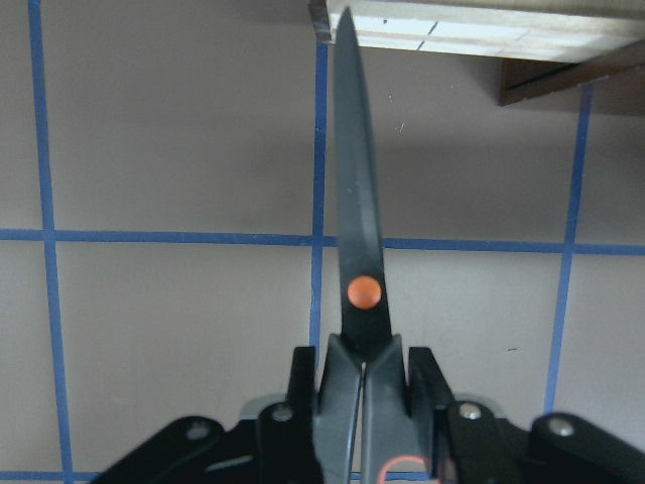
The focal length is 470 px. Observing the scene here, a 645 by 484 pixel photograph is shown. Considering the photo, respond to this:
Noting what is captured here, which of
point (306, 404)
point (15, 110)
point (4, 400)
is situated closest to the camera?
point (306, 404)

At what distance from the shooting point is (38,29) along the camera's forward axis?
39.1 centimetres

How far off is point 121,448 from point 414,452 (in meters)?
0.402

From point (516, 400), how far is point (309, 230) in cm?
26.6

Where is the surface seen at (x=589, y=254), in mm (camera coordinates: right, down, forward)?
(250, 13, 444)

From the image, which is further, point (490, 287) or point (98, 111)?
point (490, 287)

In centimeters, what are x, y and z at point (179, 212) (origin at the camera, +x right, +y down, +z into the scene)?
(-13.2, -2.6, 41.8)

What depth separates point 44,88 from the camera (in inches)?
15.68

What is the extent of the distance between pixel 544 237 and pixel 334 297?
0.206m

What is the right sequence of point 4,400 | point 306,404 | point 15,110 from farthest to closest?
point 4,400
point 15,110
point 306,404

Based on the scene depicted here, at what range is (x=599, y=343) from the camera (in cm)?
45.7

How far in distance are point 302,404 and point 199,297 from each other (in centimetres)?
32.8

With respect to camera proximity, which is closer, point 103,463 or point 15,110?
point 15,110

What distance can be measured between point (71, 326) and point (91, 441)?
4.52 inches

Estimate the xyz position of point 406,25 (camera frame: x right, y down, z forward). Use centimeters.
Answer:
(4.5, -12.1, 26.2)

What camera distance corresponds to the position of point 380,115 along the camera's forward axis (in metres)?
0.416

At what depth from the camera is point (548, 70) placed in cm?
32.5

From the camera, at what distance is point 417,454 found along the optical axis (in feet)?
0.476

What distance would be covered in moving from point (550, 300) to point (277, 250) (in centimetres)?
26.6

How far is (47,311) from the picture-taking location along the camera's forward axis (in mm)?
425

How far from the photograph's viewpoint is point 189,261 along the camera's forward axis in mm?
425

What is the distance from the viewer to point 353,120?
0.143 meters

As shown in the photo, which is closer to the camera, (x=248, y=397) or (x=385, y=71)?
(x=385, y=71)
